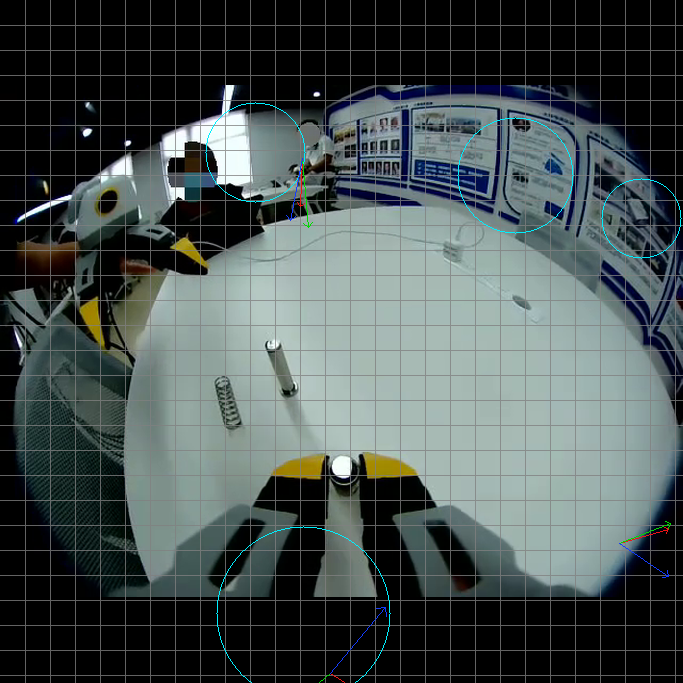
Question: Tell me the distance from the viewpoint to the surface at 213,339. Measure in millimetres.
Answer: Somewhere near 245 mm.

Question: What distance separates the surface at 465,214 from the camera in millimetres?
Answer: It's roughly 1773 mm from the lens.

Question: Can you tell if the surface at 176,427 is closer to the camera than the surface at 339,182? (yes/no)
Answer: yes

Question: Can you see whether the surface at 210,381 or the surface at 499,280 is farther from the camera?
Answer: The surface at 499,280, I'd say.

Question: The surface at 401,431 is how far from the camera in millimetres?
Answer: It's about 165 mm away.

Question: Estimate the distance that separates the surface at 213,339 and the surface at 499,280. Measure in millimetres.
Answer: It's about 486 mm.

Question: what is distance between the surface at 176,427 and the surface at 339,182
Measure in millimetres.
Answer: Estimated: 4670 mm.

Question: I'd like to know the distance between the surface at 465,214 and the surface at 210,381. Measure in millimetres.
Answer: Just about 2533 mm.

